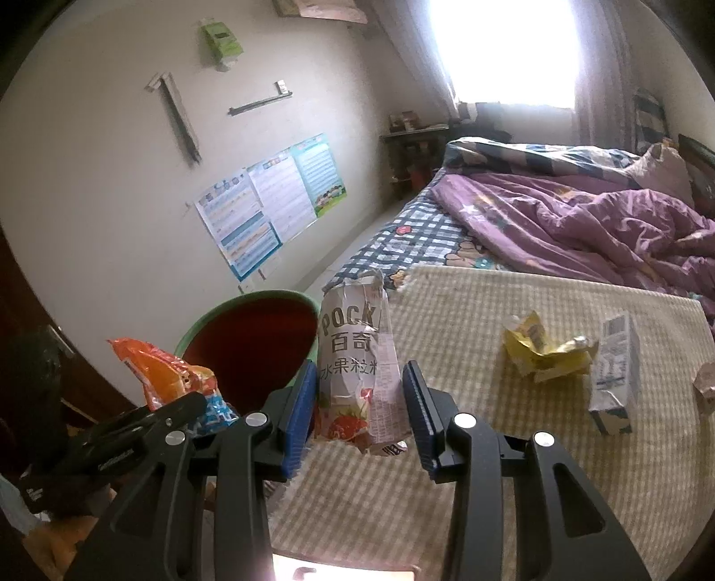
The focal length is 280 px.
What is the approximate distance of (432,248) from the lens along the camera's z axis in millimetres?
1058

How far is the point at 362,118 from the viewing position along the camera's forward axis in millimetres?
2129

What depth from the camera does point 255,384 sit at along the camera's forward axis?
0.440m

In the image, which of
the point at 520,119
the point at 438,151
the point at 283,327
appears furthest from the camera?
the point at 438,151

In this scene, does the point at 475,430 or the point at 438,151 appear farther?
the point at 438,151

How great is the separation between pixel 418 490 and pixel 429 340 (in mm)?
172

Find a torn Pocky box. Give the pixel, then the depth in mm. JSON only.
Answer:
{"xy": [357, 357], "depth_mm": 117}

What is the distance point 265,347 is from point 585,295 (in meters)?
0.484

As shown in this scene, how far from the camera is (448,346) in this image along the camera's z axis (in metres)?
0.299

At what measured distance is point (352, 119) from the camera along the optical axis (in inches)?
80.00

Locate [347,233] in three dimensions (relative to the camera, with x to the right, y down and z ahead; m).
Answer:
(-0.090, -0.566, 2.253)

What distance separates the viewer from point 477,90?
1.856 meters

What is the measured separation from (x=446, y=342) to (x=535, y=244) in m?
0.778

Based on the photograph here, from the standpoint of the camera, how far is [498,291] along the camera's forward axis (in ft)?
1.101

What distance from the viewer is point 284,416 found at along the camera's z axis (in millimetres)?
81

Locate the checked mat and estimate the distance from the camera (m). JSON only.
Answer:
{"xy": [514, 413], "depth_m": 0.214}

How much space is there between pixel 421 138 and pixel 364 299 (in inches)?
111.98

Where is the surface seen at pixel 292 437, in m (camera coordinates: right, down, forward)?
(-0.020, 0.041, 0.074)

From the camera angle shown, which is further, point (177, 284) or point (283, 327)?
point (177, 284)
